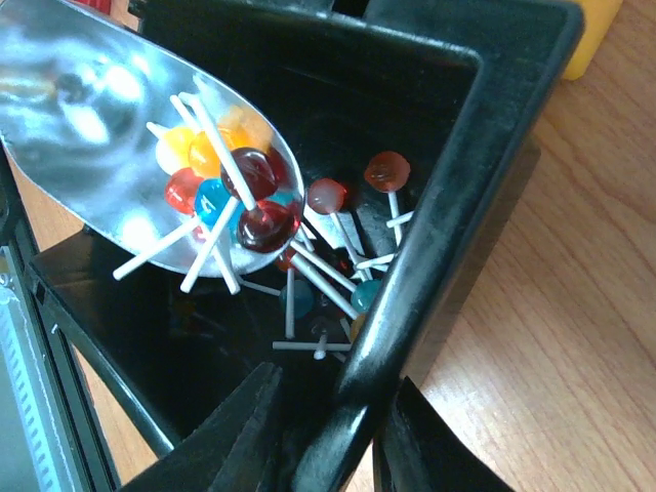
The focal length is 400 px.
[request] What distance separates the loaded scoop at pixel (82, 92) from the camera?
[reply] Its depth is about 0.121 m.
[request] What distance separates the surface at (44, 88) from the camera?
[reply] Its depth is about 0.119 m.
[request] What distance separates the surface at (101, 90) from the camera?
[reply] Its depth is about 0.120 m.
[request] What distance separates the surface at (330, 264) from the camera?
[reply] Its depth is about 0.153 m.
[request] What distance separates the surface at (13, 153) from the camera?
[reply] Its depth is about 0.122 m.
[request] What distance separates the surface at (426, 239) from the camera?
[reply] Its depth is about 0.063 m.
